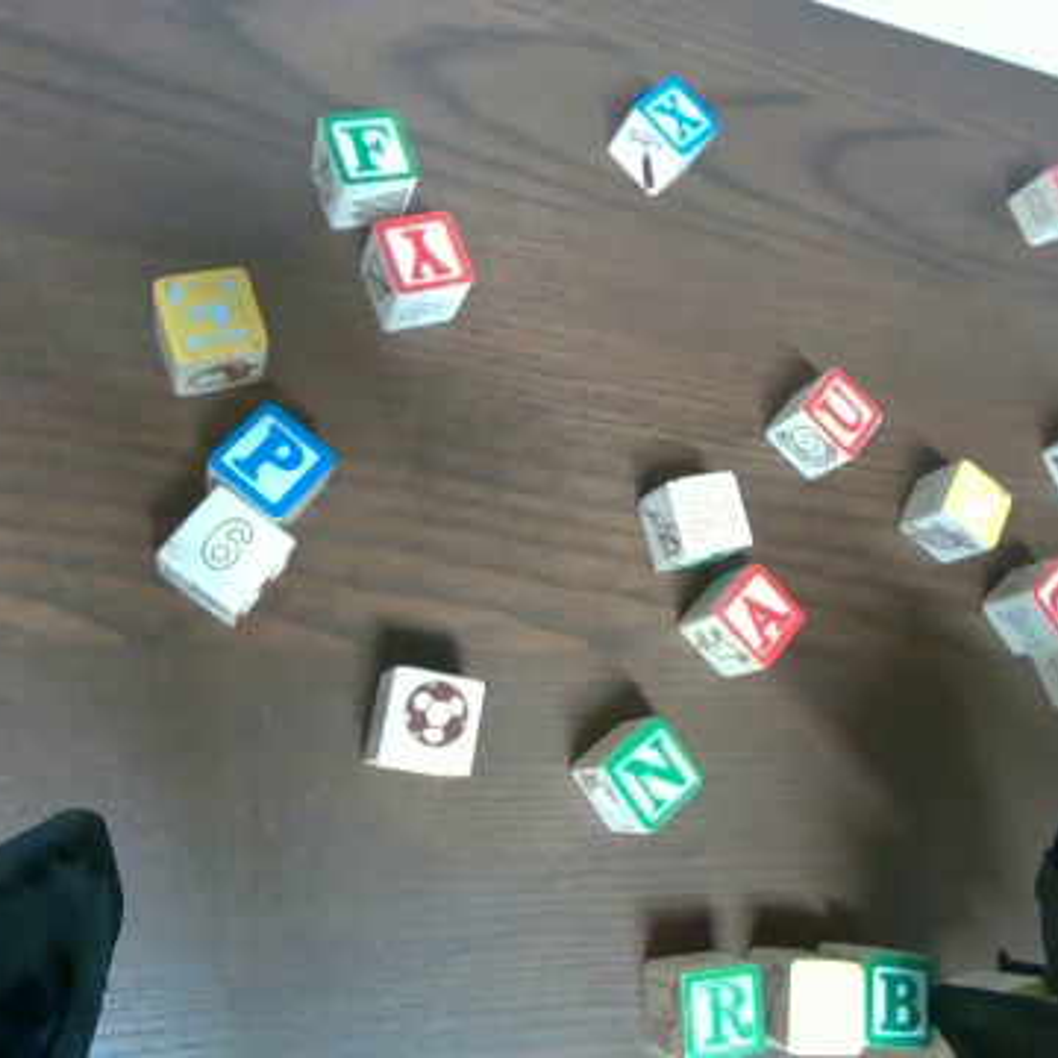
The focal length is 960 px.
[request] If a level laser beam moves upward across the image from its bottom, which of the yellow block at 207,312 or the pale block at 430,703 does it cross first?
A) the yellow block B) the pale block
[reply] B
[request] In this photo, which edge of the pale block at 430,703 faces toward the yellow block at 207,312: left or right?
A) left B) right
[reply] A
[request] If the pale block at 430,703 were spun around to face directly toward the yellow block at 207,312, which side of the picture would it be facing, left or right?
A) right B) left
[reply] B
